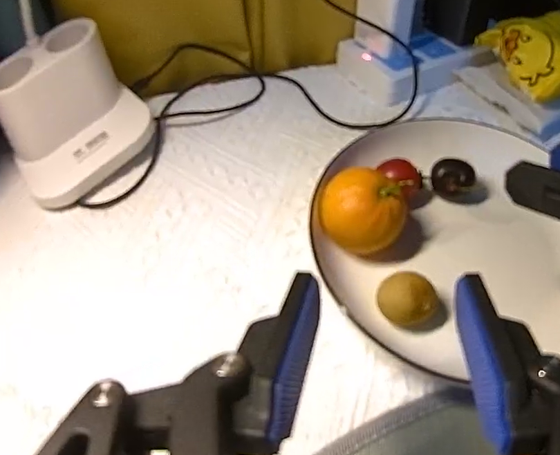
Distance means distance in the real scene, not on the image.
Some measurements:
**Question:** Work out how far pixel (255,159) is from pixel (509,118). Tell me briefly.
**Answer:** 8 in or so.

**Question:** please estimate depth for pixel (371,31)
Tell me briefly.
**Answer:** Roughly 12 in from the viewpoint.

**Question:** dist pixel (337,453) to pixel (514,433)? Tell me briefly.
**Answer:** ~5 in

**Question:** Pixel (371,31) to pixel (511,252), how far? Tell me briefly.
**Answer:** About 8 in apart.

